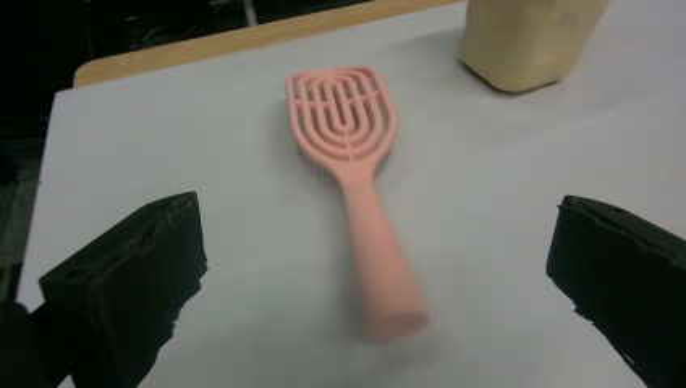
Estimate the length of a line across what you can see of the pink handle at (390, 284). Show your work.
Actual size ≈ 8.5 cm
Edge pixels: (374, 187), (399, 337)
Apparent size = √((399 - 374)² + (337 - 187)²) = 152 px
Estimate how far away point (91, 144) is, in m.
0.282
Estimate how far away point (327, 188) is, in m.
0.244
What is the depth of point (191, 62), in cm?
35.9
